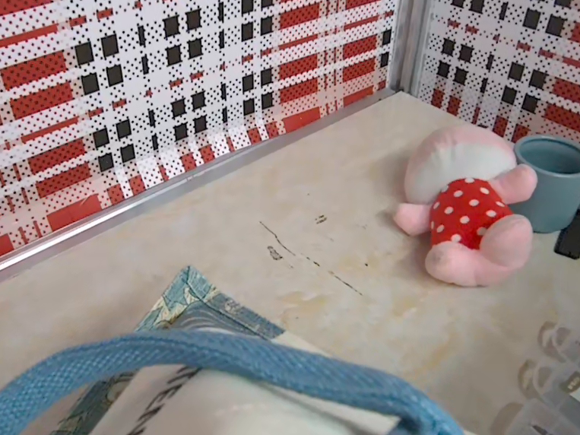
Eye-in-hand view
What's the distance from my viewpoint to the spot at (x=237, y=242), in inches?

22.4 inches.

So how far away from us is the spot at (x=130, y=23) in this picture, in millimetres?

544 millimetres.

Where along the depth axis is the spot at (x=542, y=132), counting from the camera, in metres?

0.764 metres.

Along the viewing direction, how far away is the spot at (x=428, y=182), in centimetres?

57.3 centimetres.

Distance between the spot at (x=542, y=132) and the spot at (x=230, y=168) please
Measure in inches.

17.0 inches.

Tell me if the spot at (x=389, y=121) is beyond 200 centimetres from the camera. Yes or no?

No.

